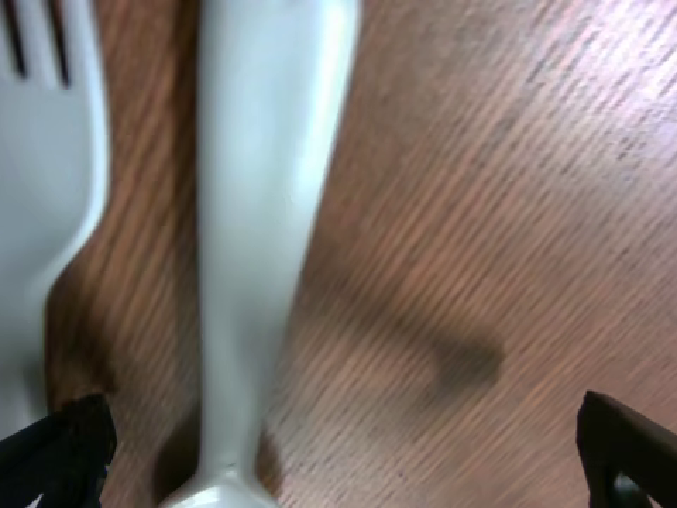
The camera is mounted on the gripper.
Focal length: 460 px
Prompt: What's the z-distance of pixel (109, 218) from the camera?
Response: 80 mm

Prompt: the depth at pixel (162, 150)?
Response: 76 mm

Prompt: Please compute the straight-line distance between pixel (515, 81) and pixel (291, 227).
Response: 46 mm

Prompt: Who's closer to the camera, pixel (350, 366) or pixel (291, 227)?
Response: pixel (291, 227)

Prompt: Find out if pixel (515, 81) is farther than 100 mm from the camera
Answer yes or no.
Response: no

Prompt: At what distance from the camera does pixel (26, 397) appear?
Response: 85 mm

